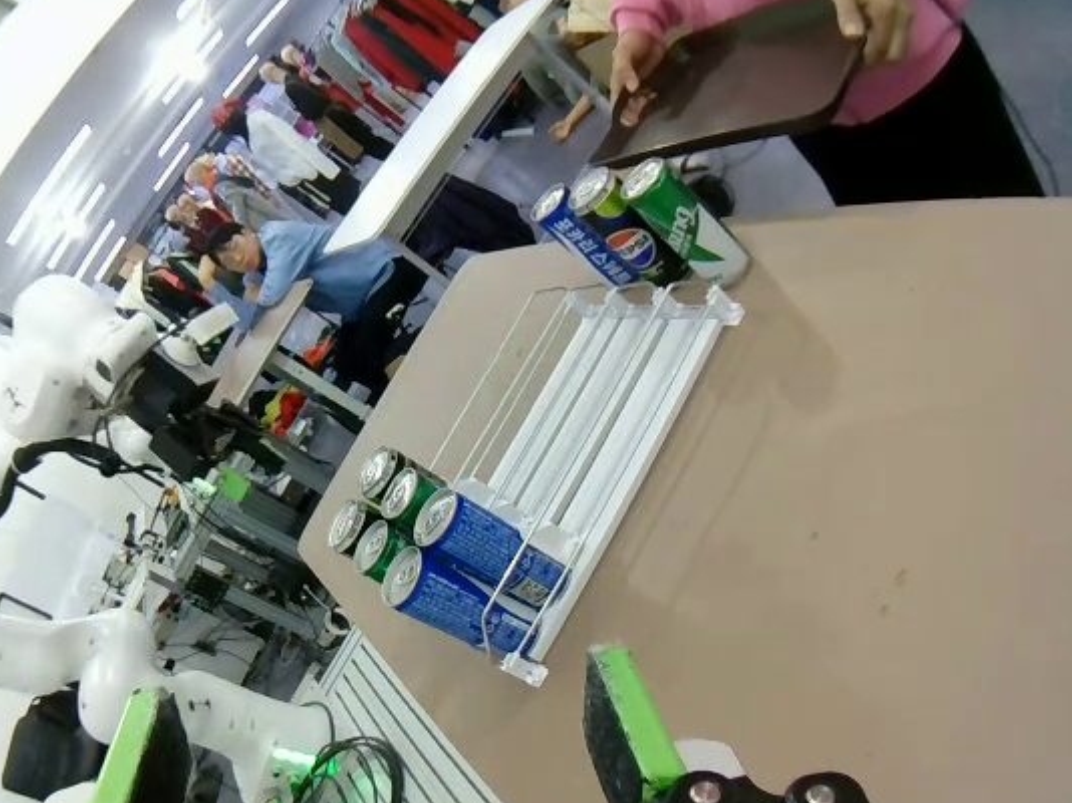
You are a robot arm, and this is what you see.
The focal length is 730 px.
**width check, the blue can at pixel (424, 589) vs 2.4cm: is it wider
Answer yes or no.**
yes

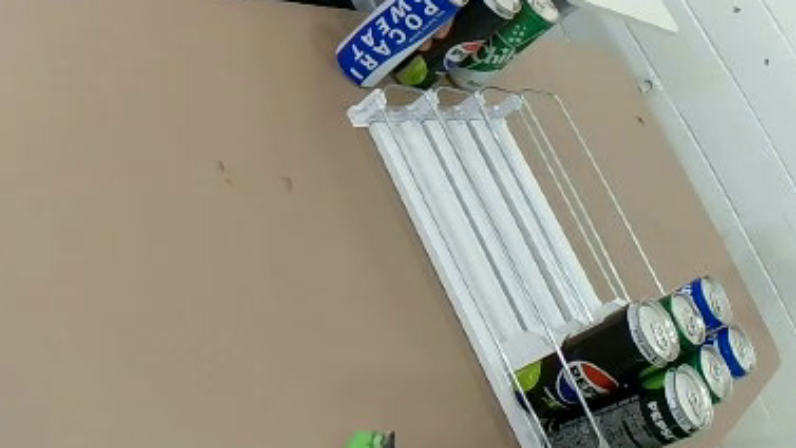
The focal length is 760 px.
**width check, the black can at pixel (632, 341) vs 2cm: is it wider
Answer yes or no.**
yes

